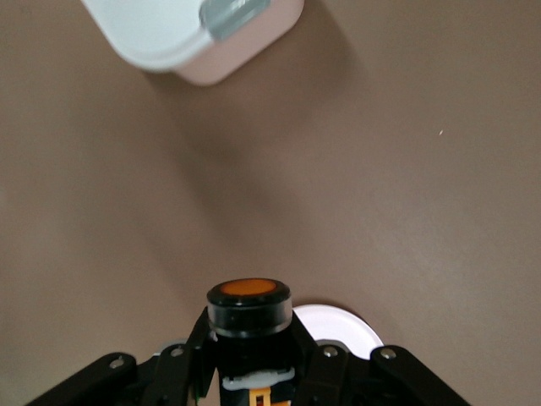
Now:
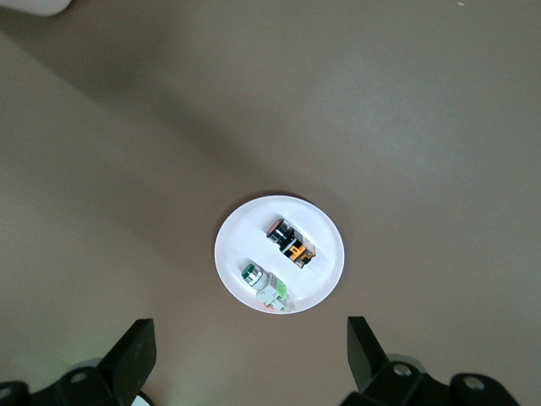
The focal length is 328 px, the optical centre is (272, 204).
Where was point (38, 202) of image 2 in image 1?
[105, 232]
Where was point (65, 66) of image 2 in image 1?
[190, 127]
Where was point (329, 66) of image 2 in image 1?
[430, 207]
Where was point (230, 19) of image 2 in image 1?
[352, 139]
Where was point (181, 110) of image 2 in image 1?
[277, 198]
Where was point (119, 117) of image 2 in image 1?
[217, 185]
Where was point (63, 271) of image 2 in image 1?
[94, 307]
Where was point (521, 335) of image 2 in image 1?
out of view
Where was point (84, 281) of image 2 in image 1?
[110, 324]
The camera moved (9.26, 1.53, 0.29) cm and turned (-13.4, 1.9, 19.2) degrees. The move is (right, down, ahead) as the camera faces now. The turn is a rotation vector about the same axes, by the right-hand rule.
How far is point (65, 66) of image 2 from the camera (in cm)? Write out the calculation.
In image 1: (190, 127)
Lens distortion: small
Corrected for the turn = (190, 127) rotated by (13.4, -1.9, -19.2) degrees = (136, 77)
Parallax in x = 136 - 65 = 71 px
Pixels from centre = 136 - 272 = -136 px
Depth = (focal length × move right - pixels from centre × move ahead) / parallax = (328 × 9.26 - (-136) × 0.29) / 71 = (3037.28 - (-39.44)) / 71 = 3076.72 / 71 = 43.3 cm
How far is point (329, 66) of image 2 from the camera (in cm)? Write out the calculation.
In image 1: (430, 207)
Lens distortion: small
Corrected for the turn = (430, 207) rotated by (13.4, -1.9, -19.2) degrees = (403, 78)
Parallax in x = 403 - 329 = 74 px
Pixels from centre = 403 - 272 = 131 px
Depth = (focal length × move right - pixels from centre × move ahead) / parallax = (328 × 9.26 - 131 × 0.29) / 74 = (3037.28 - 37.99) / 74 = 2999.29 / 74 = 40.5 cm
